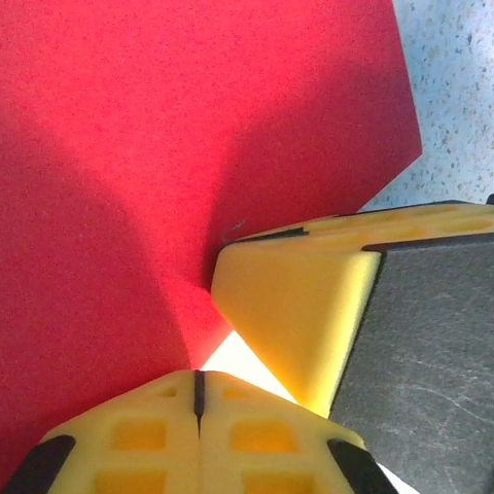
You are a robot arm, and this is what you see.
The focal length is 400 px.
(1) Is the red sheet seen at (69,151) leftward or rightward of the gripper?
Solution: left
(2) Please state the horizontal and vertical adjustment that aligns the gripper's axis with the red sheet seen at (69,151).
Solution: 2.5 cm to the left / 5.4 cm up
